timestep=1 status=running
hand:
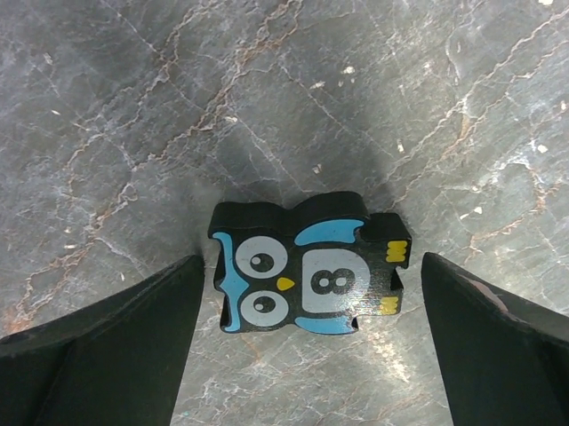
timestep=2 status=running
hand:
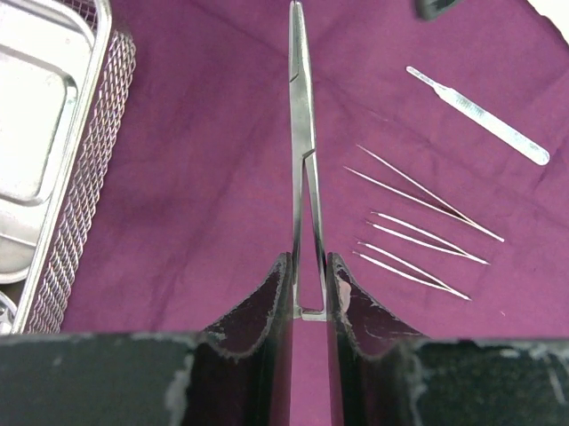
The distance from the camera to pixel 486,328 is 28.6 cm.
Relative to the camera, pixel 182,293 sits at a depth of 28.3 cm.
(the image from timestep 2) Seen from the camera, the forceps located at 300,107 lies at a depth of 11.6 cm.
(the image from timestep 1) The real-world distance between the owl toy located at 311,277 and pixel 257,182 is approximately 3.8 cm.
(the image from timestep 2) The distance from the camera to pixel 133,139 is 26.6 cm.
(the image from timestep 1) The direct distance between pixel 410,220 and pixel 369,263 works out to 2.7 cm.
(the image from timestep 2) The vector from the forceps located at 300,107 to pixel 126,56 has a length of 16.6 cm.
